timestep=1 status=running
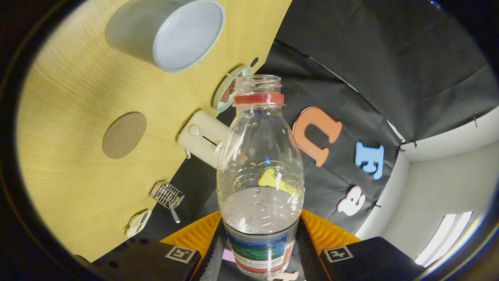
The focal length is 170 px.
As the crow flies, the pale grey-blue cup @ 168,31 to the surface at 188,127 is 378 millimeters.
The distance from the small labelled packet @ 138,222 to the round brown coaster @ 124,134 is 459 millimeters.
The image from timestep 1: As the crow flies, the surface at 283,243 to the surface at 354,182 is 1198 millimeters.
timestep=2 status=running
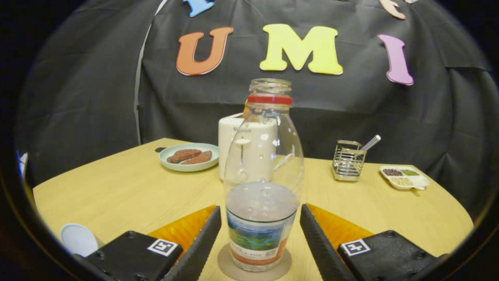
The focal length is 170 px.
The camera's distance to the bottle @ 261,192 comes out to 106 millimeters.
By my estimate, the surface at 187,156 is 515 millimeters from the camera.
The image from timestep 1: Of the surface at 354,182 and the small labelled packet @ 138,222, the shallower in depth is the small labelled packet @ 138,222.
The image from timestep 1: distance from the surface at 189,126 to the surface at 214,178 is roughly 398 millimeters
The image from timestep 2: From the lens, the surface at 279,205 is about 106 millimeters away.
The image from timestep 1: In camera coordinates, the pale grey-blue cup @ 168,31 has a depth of 90 millimeters.
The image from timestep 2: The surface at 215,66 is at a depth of 698 millimeters.
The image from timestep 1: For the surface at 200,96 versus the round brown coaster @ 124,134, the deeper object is the surface at 200,96.
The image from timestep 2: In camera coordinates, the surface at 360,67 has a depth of 505 millimeters.
